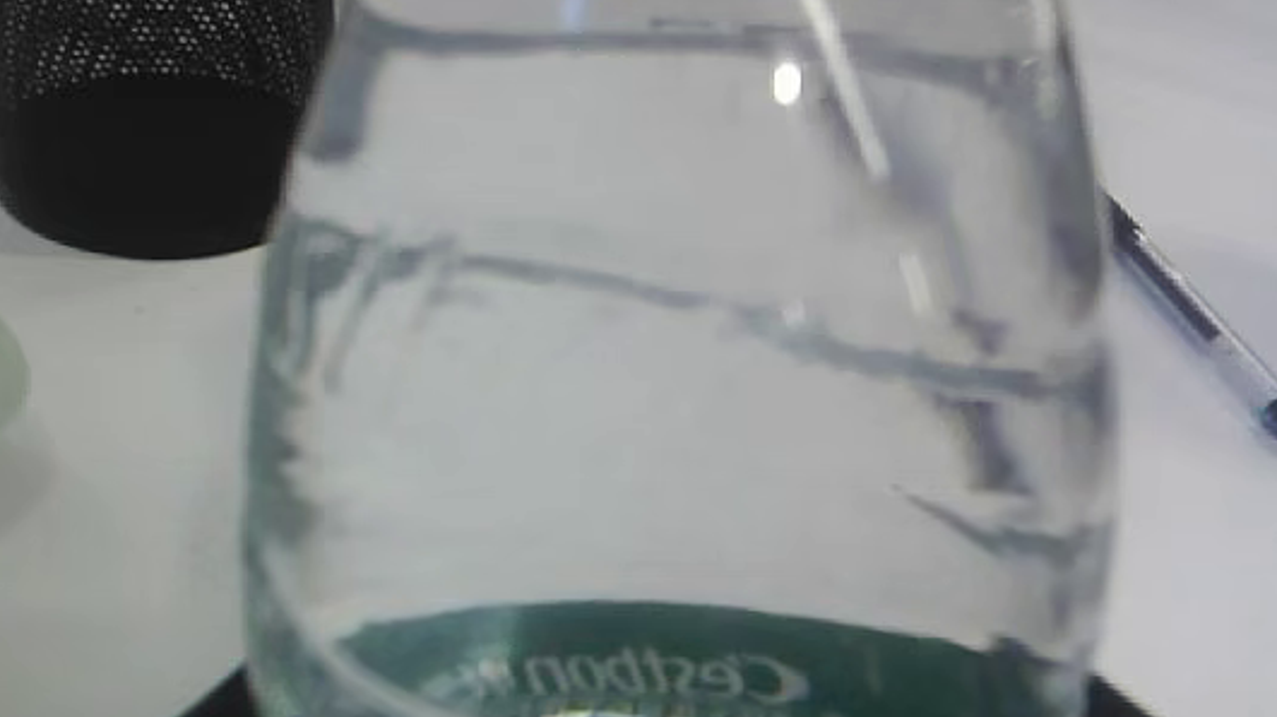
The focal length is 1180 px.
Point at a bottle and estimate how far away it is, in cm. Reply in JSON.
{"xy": [676, 520], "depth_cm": 22.9}
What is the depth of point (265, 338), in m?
0.25
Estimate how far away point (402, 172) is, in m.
0.31
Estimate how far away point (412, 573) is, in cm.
20.8
